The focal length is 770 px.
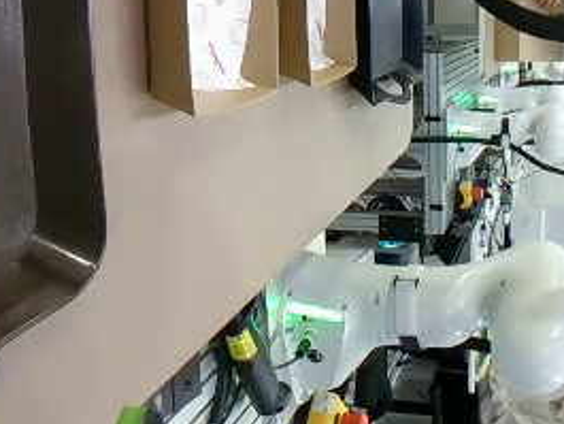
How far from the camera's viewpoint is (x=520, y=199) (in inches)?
124.76

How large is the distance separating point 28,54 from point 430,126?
2.351 metres

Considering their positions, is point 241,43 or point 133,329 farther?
point 241,43

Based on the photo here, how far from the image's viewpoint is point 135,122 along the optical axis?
432mm

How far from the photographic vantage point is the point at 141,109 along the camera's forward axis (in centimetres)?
43.7

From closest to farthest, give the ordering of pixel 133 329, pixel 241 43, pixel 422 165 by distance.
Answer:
pixel 133 329
pixel 241 43
pixel 422 165

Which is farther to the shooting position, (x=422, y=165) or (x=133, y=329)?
(x=422, y=165)

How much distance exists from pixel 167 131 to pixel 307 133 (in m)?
0.266

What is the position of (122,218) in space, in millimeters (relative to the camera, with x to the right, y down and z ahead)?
(-89, 4, 422)

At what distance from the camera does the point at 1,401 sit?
0.327 m

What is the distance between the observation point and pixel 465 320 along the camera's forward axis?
1.010 m

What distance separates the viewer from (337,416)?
1.153 m

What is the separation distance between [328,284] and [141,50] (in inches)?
26.27

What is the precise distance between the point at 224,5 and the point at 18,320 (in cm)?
28.6

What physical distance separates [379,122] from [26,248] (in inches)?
27.00

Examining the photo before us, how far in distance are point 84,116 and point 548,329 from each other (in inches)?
28.29

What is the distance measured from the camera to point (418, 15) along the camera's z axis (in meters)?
1.012

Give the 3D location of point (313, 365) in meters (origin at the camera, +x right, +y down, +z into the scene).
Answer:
(0.041, 0.215, 1.067)

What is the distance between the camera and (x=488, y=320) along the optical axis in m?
1.008

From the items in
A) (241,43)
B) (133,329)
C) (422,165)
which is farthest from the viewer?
(422,165)

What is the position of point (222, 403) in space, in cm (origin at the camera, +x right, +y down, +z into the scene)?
(-7.4, 22.5, 89.4)

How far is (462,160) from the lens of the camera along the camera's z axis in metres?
2.701
